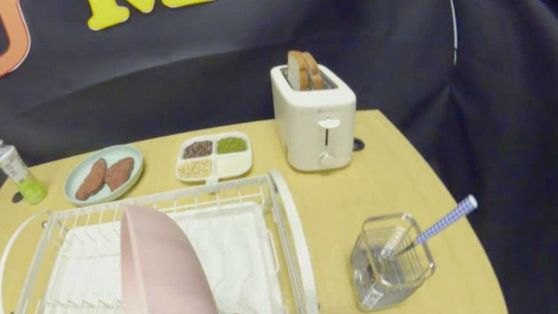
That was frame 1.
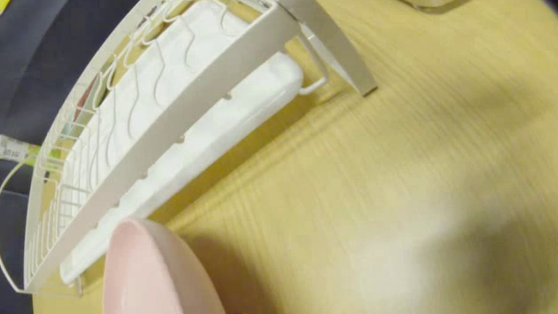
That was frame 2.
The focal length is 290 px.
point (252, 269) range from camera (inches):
6.8
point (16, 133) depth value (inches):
24.8
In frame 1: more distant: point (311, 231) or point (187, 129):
point (187, 129)
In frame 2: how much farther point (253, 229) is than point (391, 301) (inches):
2.5
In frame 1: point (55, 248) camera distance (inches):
15.8
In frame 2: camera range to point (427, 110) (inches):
5.8
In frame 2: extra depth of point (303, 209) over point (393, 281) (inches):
1.8
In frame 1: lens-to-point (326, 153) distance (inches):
20.9
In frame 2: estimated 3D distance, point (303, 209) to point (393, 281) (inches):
2.9
